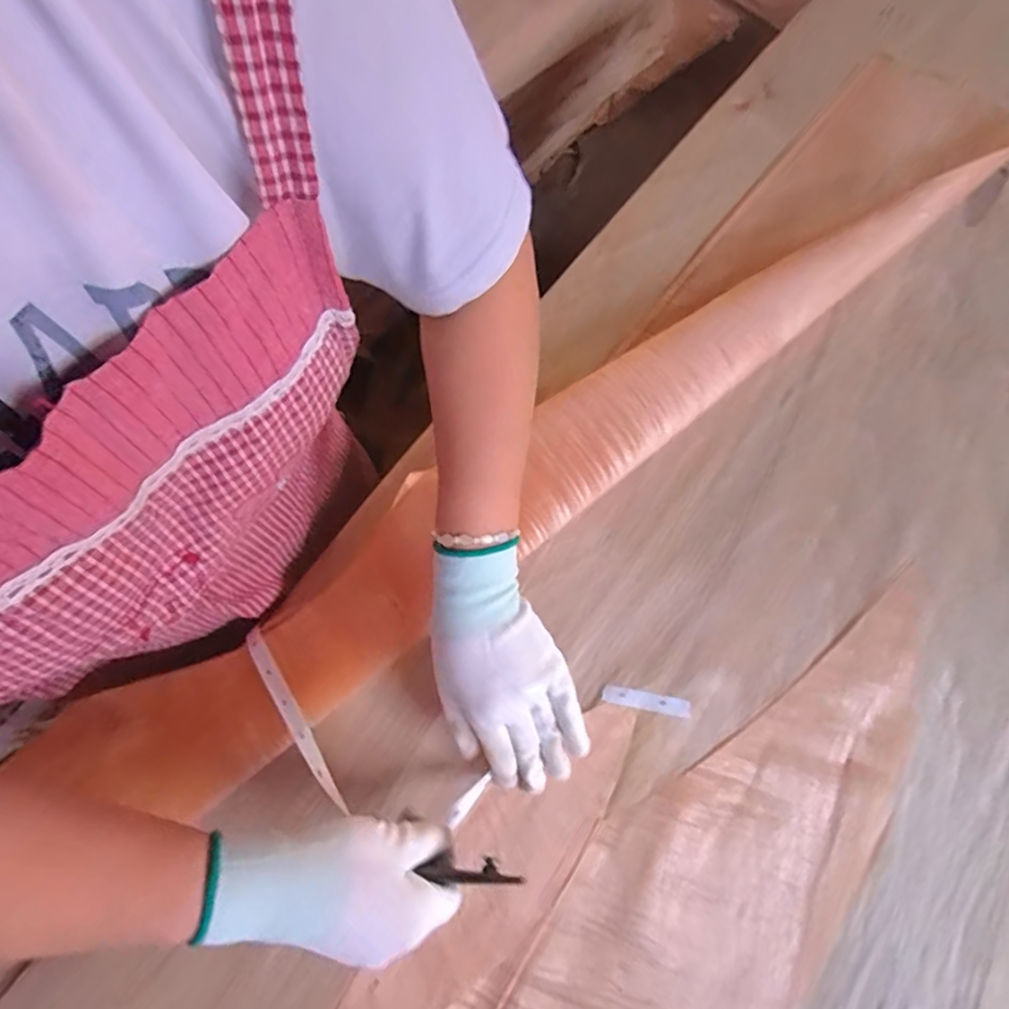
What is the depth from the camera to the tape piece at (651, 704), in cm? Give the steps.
Edge pixels: (601, 692), (691, 711)
Real size across the line of sight ≈ 7.3 cm
Apparent size = √((691 − 601)² + (711 − 692)²) = 92 px
Focal length ≈ 570 px
Distance from the camera = focal length × real size ÷ apparent size = 570 × 7.3 ÷ 92 = 45.2 cm
